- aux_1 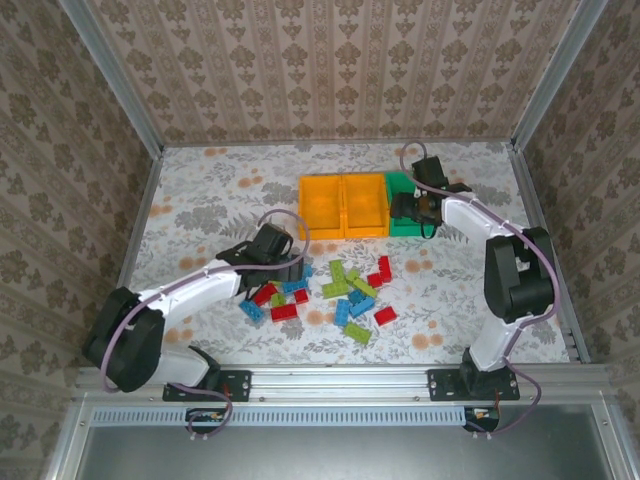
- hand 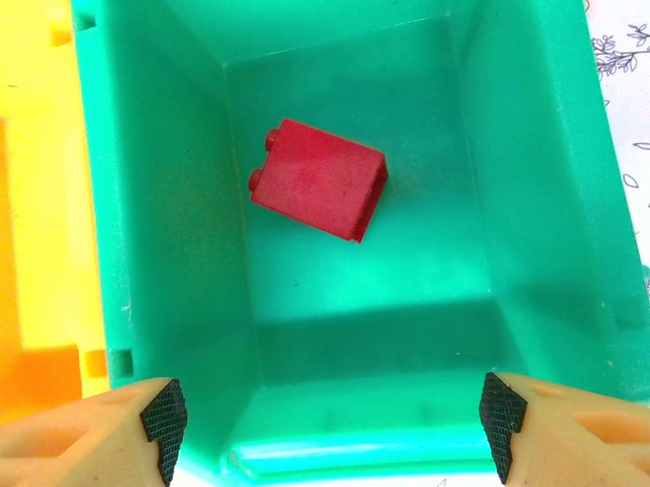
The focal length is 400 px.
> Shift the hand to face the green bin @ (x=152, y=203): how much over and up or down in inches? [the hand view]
2.0 in to the left, 1.4 in up
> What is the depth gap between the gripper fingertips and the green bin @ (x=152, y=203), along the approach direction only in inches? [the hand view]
1.4 in
